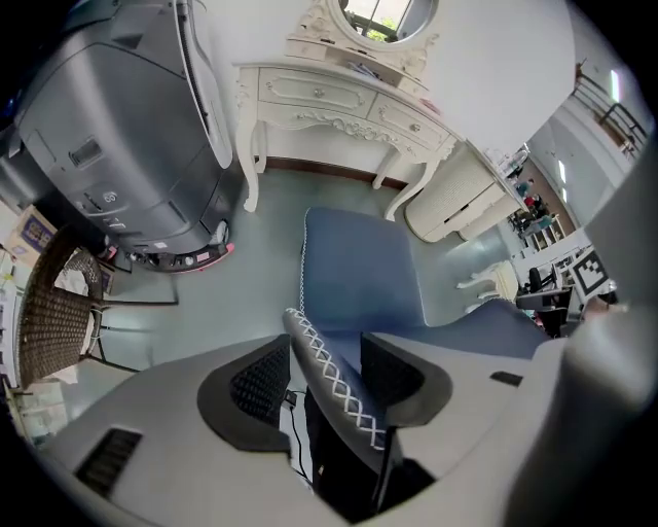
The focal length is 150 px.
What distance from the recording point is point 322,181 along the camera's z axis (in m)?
1.146

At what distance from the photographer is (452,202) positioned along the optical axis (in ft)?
2.729

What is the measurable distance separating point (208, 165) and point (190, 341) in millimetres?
814

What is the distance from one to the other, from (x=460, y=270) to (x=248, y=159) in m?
1.836

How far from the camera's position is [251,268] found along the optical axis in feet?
2.533

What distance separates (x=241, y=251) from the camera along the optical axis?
78.6 centimetres

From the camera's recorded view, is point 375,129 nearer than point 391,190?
Yes

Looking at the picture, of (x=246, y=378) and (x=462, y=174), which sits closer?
(x=246, y=378)

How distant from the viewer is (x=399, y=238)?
1.699ft

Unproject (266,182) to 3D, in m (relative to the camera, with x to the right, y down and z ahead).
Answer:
(-0.437, -0.573, 1.007)

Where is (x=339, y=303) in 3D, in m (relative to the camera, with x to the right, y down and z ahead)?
(0.031, 0.103, 0.379)

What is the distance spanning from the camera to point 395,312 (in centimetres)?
41.0

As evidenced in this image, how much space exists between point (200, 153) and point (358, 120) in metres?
0.626

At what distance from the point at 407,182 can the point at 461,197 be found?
25.51 inches

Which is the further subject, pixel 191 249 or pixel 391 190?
pixel 391 190

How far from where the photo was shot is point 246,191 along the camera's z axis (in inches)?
35.95

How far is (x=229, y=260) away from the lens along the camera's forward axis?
75.2 cm
